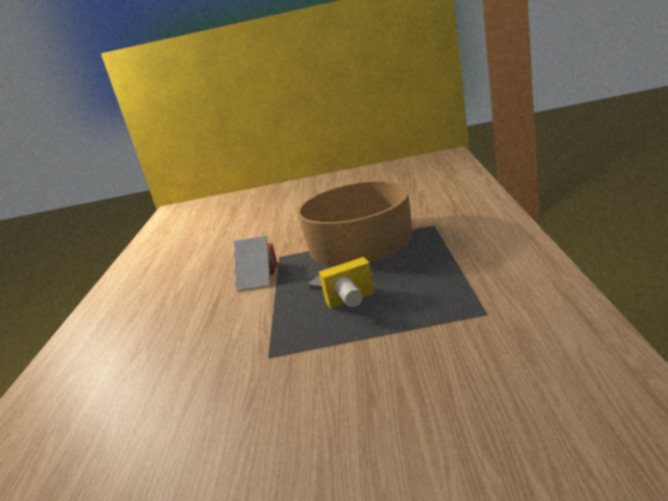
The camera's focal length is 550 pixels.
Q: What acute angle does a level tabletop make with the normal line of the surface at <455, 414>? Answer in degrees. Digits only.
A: 90
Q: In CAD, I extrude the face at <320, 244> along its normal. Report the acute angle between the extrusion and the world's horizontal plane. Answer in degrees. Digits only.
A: 4
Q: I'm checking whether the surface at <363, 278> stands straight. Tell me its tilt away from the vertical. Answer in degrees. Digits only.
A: 0
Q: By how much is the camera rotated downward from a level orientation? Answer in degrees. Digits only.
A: 24
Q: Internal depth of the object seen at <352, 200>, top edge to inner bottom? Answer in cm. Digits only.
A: 7.4
